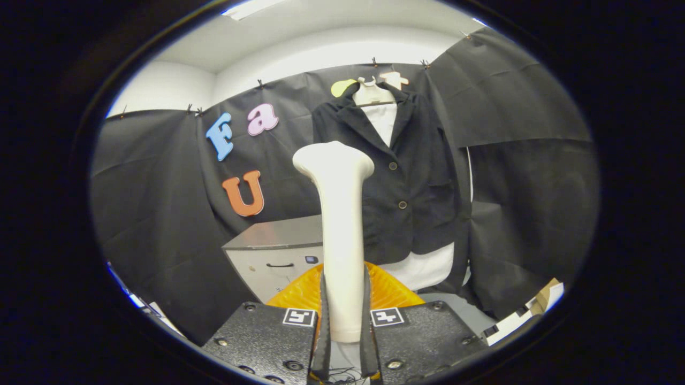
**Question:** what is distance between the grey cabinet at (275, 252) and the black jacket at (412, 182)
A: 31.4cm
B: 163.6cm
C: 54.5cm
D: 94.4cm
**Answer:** C

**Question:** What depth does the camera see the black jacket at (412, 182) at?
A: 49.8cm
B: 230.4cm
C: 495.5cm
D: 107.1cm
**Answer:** A

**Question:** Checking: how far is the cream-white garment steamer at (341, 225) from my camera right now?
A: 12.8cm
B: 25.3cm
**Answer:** A

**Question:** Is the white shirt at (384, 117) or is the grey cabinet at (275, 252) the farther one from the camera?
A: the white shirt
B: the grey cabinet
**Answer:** B

